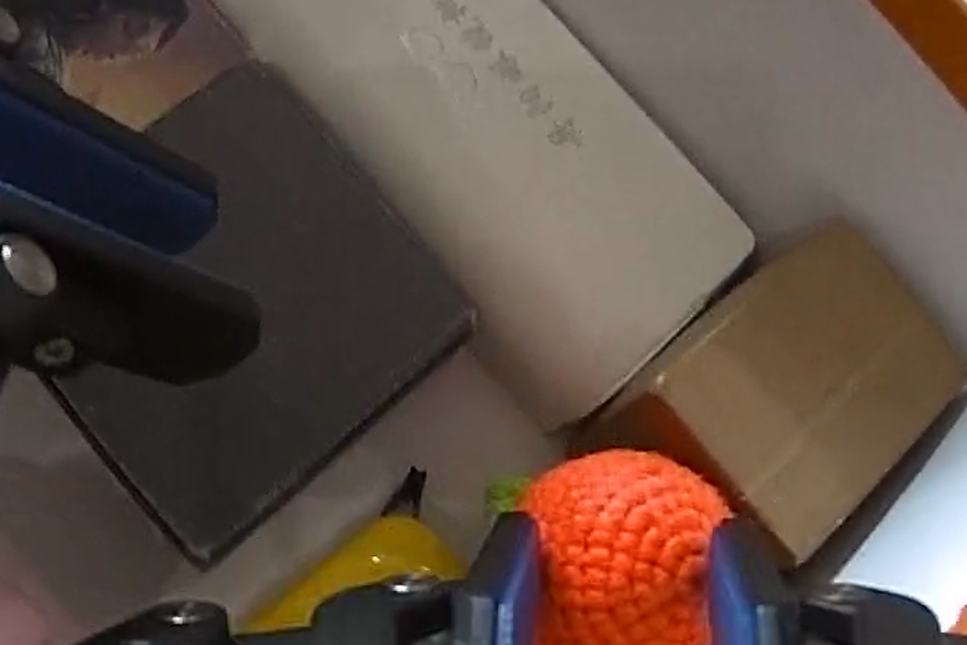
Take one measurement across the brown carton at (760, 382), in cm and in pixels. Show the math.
Actual span ≈ 4.7 cm
Edge pixels: (699, 319), (870, 498)
Span in pixels = √((870 − 699)² + (498 − 319)²) = 248 px
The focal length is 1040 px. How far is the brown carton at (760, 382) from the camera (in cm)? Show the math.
Depth = focal length × actual span / span in pixels = 1040 × 4.7 / 248 = 19.7 cm
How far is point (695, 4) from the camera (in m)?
0.201
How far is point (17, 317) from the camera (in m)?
0.092
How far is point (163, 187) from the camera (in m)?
0.135
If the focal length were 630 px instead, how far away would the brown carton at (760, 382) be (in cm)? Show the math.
Depth = focal length × actual span / span in pixels = 630 × 4.7 / 248 = 11.9 cm
